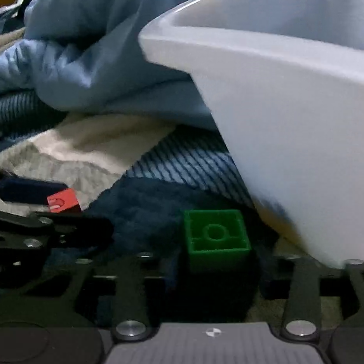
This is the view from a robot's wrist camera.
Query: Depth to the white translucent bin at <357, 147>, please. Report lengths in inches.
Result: I'd say 2.6 inches.
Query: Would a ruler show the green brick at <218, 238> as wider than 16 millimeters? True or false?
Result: true
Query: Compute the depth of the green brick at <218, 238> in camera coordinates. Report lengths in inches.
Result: Roughly 5.9 inches.
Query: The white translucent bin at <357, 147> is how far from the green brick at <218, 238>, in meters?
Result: Estimated: 0.101 meters.
